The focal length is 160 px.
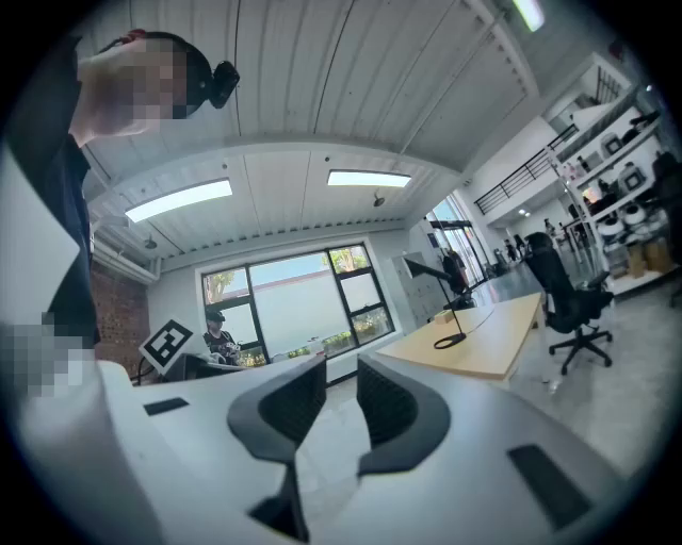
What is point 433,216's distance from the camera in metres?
4.38

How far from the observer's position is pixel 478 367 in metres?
0.46

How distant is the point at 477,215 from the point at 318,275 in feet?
16.71

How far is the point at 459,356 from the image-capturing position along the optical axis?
628mm

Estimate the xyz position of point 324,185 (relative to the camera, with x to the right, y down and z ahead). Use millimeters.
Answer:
(-257, -1258, 2052)

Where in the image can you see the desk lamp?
[453, 312]

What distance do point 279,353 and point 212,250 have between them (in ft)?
7.19

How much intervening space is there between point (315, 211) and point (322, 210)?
0.11m

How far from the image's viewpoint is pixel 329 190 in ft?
7.15

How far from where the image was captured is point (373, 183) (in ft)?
5.99

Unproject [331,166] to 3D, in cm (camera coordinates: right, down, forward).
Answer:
(-13.7, -136.3, 176.7)

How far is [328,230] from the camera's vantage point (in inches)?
123.58

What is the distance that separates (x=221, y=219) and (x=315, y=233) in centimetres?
166.6

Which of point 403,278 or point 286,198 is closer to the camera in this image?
point 286,198

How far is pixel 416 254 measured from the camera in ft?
10.50

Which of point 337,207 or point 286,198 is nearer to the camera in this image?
point 286,198

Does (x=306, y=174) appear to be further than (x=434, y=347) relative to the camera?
Yes

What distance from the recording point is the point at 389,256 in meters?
3.53
